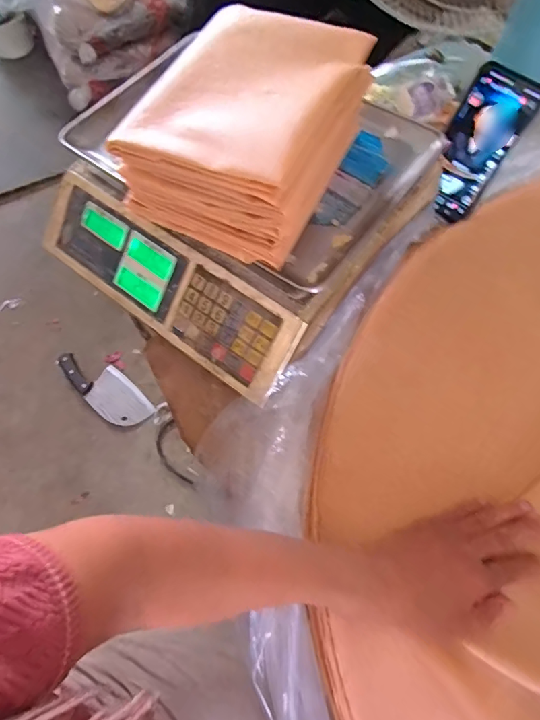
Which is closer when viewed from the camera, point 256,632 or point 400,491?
point 256,632

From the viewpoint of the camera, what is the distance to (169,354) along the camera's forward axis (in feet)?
1.702

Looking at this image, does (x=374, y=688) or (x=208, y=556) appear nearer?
(x=208, y=556)

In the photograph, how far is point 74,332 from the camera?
1037 mm

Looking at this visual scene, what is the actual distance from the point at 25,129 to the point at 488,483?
173.6 centimetres

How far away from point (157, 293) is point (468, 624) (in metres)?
0.405

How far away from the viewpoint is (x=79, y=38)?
1.143 meters

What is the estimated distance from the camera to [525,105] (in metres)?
0.464

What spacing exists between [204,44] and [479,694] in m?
0.590

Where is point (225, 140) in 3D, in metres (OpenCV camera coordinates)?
(-0.035, -0.173, 0.352)

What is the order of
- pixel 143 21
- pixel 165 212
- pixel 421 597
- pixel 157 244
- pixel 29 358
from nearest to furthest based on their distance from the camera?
pixel 421 597 < pixel 165 212 < pixel 157 244 < pixel 29 358 < pixel 143 21

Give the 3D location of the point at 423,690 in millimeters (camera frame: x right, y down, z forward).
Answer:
(123, 264, 356)

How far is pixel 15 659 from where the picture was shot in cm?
19.7

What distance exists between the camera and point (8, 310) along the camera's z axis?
108.6cm

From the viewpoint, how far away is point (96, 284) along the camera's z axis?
509mm

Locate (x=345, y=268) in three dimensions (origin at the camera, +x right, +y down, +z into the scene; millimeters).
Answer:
(70, -85, 411)

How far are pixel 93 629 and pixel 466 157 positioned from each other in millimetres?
562

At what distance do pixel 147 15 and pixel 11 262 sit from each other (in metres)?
0.742

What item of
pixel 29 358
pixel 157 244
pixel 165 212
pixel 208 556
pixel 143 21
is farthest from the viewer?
pixel 143 21

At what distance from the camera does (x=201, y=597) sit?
12.42 inches

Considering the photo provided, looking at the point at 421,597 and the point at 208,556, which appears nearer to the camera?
the point at 208,556

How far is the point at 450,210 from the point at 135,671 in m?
0.597

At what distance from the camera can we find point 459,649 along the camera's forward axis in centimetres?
35.5
